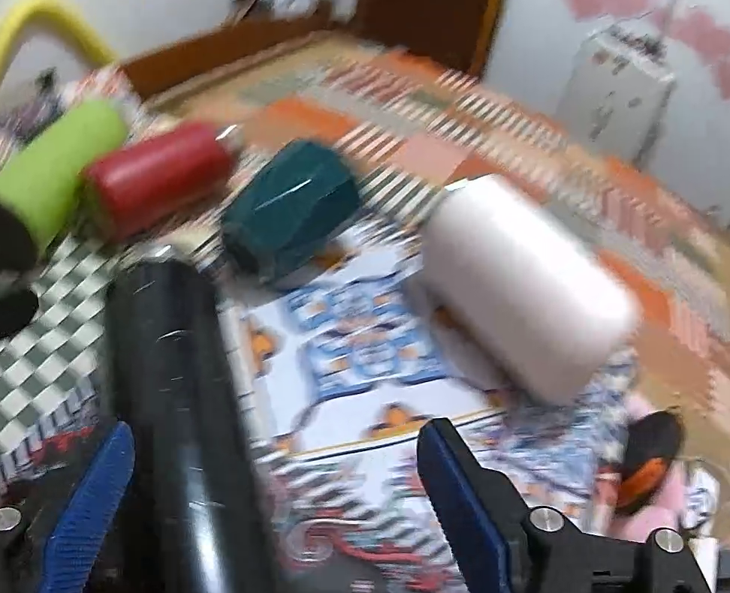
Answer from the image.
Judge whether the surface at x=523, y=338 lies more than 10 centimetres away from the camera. Yes.
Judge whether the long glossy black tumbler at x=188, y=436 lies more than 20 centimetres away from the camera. No.
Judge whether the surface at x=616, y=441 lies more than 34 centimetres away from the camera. No.
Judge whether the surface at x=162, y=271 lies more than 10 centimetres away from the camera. Yes.
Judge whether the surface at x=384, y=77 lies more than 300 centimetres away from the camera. No.
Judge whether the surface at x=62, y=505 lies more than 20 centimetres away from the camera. No.
